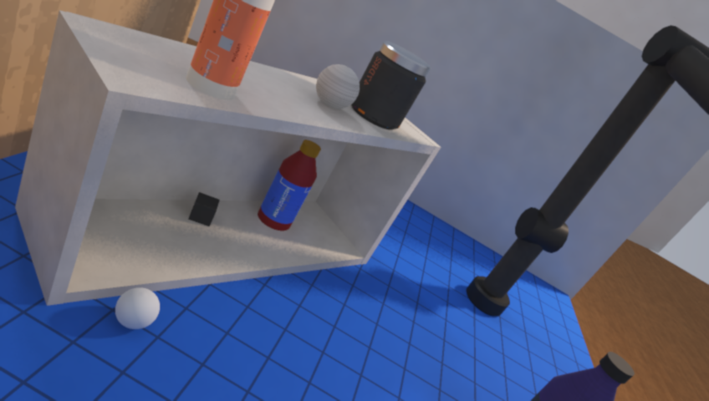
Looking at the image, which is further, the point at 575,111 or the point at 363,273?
the point at 575,111

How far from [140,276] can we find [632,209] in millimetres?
1017

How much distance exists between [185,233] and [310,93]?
256mm

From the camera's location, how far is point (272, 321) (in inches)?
24.43

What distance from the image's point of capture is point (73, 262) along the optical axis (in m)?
0.47

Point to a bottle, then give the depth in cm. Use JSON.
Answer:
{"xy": [290, 187], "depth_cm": 73.5}

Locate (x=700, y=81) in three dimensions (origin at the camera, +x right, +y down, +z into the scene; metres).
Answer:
(0.466, -0.161, 0.650)

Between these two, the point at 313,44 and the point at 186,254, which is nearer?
the point at 186,254

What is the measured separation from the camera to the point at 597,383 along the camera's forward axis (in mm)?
496

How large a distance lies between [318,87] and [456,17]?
544 millimetres

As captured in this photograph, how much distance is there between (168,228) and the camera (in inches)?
25.54

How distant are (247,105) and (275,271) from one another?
0.28 meters

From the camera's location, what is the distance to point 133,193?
0.66 metres

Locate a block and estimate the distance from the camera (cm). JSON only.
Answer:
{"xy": [204, 209], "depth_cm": 67.8}

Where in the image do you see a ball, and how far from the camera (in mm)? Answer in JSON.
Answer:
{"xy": [338, 86], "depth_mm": 602}

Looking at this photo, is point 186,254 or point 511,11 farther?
point 511,11

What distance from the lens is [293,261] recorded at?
2.379 feet

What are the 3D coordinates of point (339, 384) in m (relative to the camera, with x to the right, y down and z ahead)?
(-0.019, 0.224, 0.586)

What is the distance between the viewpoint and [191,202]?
0.72 m

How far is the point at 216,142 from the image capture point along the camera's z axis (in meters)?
0.69
